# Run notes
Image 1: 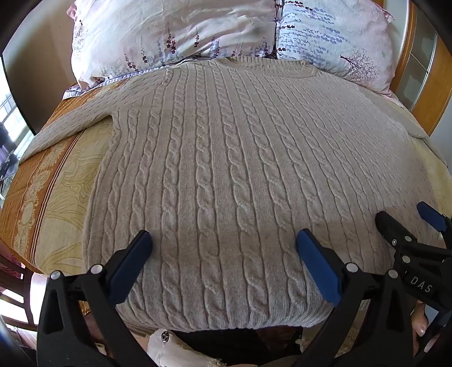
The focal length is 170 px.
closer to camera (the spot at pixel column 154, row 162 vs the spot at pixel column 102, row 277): the spot at pixel column 102, row 277
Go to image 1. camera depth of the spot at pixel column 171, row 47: 0.260 meters
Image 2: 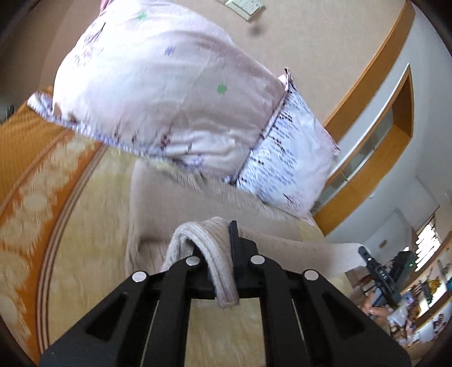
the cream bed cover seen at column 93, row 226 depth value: 0.170 meters
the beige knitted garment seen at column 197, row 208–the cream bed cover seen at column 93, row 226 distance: 0.189 meters
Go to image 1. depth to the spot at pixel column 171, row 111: 0.182 meters
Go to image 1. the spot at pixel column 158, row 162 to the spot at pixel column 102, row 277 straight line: 0.105 meters
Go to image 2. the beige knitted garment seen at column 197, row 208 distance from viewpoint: 0.318 meters
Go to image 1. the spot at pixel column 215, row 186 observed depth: 0.127 meters
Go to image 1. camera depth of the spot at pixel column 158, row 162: 0.141 meters
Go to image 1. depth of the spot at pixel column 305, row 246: 0.090 meters
